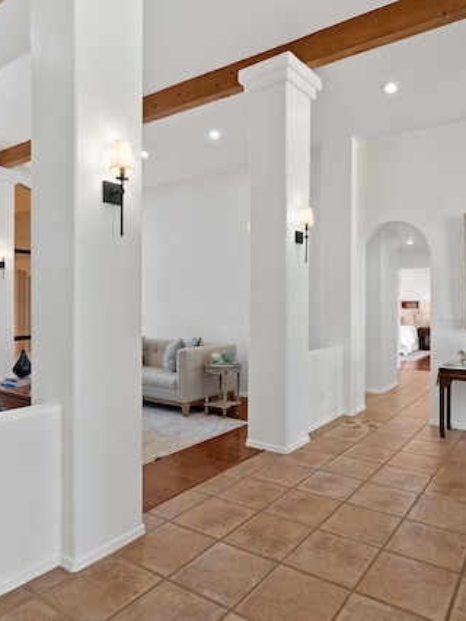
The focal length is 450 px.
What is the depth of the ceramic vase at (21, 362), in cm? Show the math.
Endpoints: (22, 349), (22, 379)
Actual span ~ 31.4 cm
Span in the image = 379 - 349 = 30 px
Depth = focal length * actual span / span in the image = 450 * 31.4 / 30 = 471.0 cm
